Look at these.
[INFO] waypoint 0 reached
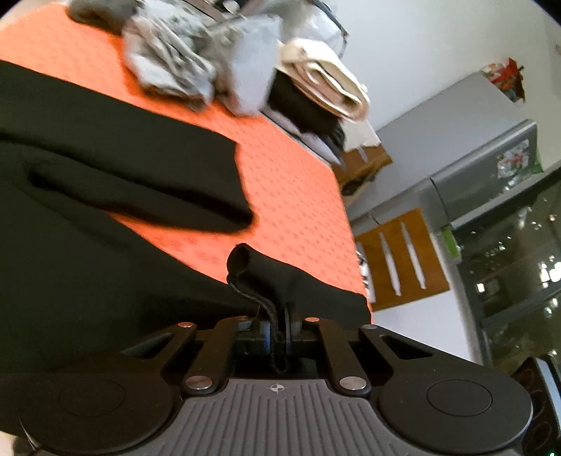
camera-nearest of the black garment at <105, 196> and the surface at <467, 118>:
the black garment at <105, 196>
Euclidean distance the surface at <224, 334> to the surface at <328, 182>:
58 centimeters
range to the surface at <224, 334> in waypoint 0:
9 centimeters
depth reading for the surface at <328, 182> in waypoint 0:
62 centimeters
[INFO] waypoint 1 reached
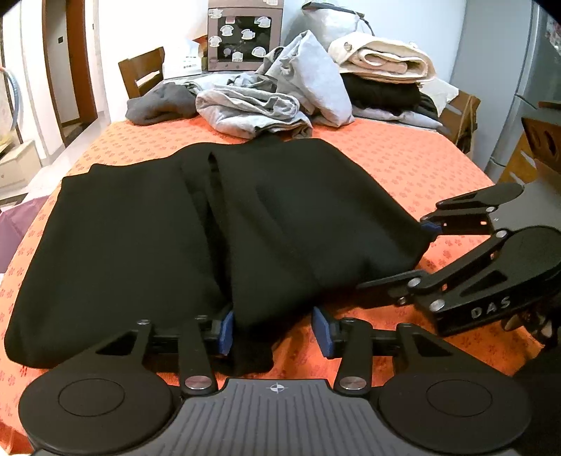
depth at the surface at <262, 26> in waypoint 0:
31 centimeters
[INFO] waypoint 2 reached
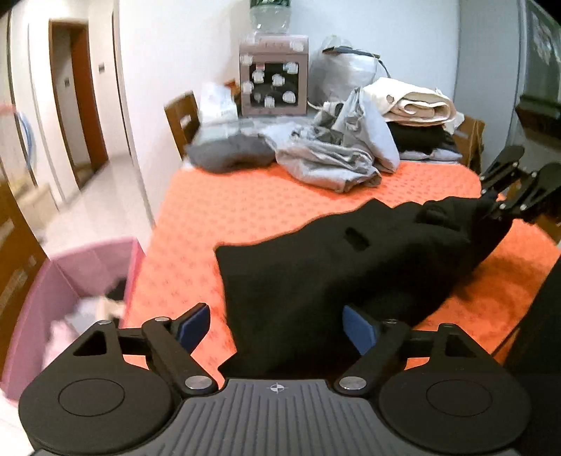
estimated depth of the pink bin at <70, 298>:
53 centimeters
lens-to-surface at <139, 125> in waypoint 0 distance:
24 centimeters
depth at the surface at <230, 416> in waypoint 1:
5 centimeters
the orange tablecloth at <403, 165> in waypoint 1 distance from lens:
38 centimeters
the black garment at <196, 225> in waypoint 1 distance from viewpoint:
20 centimeters
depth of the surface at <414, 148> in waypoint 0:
125 centimeters
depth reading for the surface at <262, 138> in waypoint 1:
36 centimeters
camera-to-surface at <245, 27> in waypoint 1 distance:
71 centimeters
